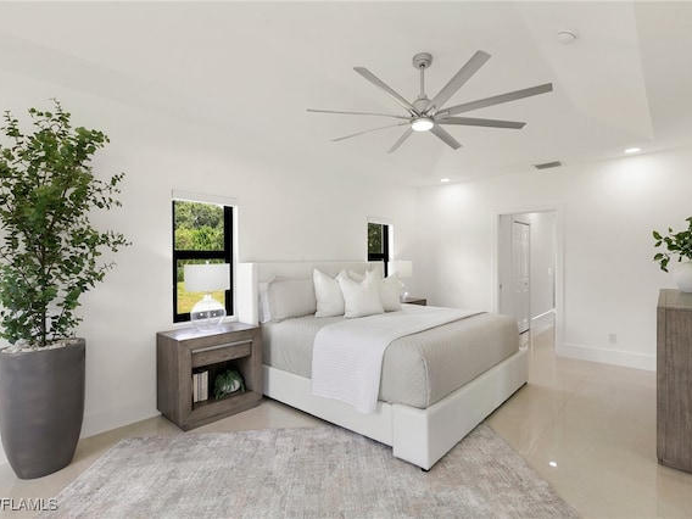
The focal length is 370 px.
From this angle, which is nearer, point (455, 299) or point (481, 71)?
point (481, 71)

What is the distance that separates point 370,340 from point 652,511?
182cm

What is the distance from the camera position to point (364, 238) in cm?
536

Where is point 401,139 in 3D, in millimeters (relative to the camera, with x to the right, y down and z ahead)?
(459, -980, 2995)

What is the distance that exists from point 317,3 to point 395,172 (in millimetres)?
3305

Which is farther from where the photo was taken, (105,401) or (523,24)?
(105,401)

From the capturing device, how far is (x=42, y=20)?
220 centimetres

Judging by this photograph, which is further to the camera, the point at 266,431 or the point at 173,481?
the point at 266,431

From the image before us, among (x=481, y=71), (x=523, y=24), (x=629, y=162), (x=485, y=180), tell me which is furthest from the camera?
(x=485, y=180)

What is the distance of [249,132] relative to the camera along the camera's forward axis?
3.83m

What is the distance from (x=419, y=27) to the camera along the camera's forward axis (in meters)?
2.28

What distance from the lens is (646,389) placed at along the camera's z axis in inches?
142

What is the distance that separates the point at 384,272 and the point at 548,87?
399 cm

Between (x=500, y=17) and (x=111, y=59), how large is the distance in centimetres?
251

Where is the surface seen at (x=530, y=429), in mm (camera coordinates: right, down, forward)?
(1463, 1344, 2846)

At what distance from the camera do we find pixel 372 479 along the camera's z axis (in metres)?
2.25

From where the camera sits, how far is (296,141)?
4.10 metres

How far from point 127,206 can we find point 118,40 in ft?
4.11

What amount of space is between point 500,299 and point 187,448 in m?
4.54

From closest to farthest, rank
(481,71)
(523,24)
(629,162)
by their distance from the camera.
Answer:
(523,24) → (481,71) → (629,162)

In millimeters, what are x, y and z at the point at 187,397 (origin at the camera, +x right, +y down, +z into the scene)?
(-1246, 1090, 2970)

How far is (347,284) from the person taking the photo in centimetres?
386

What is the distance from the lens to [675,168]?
4.05m
